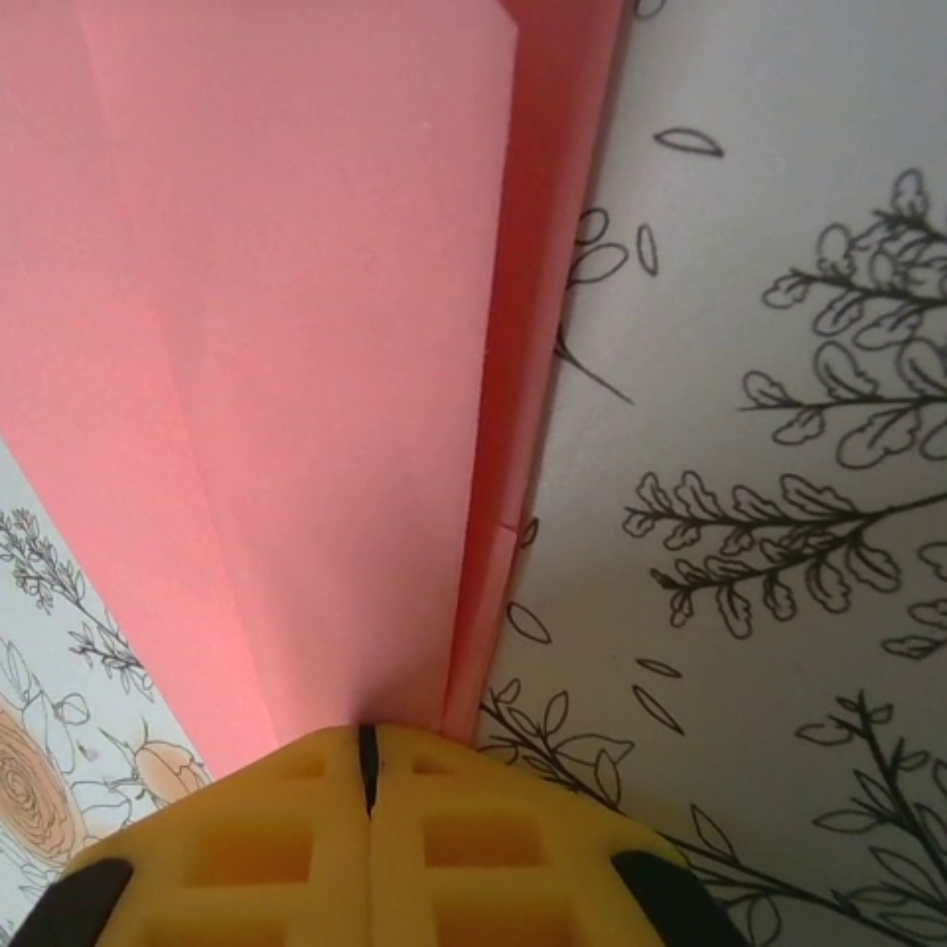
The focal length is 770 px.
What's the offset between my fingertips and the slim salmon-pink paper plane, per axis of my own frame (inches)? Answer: 0.5 left, then 2.3 up, then 0.5 forward
